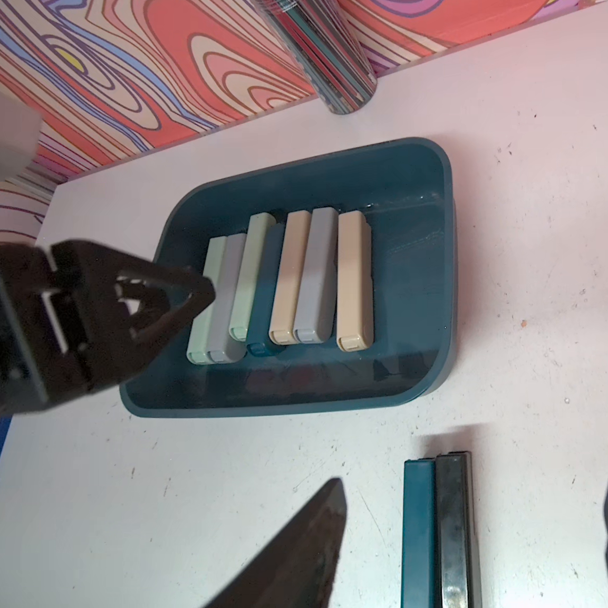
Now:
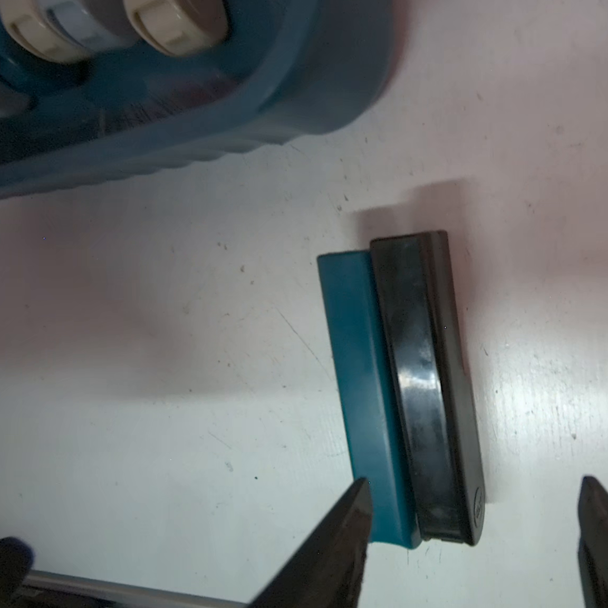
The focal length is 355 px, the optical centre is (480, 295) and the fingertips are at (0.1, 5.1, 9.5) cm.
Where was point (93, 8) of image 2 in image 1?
[317, 330]
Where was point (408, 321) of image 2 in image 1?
[451, 502]
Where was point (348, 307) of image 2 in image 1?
[418, 492]
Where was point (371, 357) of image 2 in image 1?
[426, 526]
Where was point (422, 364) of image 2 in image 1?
[456, 530]
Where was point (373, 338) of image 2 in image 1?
[429, 513]
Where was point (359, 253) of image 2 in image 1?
[428, 461]
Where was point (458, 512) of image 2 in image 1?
out of view
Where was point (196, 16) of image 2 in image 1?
[365, 339]
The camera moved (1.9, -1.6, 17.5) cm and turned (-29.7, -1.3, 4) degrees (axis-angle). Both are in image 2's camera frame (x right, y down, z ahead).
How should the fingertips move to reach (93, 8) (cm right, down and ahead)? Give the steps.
Same point in image 1: (317, 330)
Lens distortion: small
With the camera's turn undone = (317, 330) rotated by (29.7, 1.3, -4) degrees = (310, 150)
Disparity in x = 310 - 93 = 217 px
Pixels from centre = 310 - 480 = -170 px
Depth = (focal length * move right - pixels from centre * move ahead) / disparity = (355 * 1.9 - (-170) * 17.5) / 217 = (674.5 - (-2975)) / 217 = 3649.5 / 217 = 16.8 cm
Right of the camera ≈ -18.4 cm
Down from the camera ≈ -12.7 cm
Offset = (right, down, depth) - fingertips = (-18.4, -12.7, 16.8) - (0.1, 5.1, 9.5) = (-18.5, -17.8, 7.3) cm
Would the fingertips close on that exact spot? no
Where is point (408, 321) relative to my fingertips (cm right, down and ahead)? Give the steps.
Same point in image 1: (451, 502)
Lens distortion: small
With the camera's turn undone = (451, 502) rotated by (29.7, 1.3, -4) degrees = (469, 299)
Disparity in x = 469 - 408 = 61 px
Pixels from centre = 469 - 480 = -11 px
Depth = (focal length * move right - pixels from centre * move ahead) / disparity = (355 * 1.9 - (-11) * 17.5) / 61 = (674.5 - (-192.5)) / 61 = 867 / 61 = 14.2 cm
Right of the camera = (x - centre x) * depth / focal length = (408 - 480) * 14.2 / 355 = -2.9 cm
Down from the camera = (y - centre y) * depth / focal length = (321 - 295) * 14.2 / 355 = 1.0 cm
Offset = (right, down, depth) - fingertips = (-2.9, 1.0, 14.2) - (0.1, 5.1, 9.5) = (-3.0, -4.1, 4.7) cm
Would the fingertips close on that exact spot? no
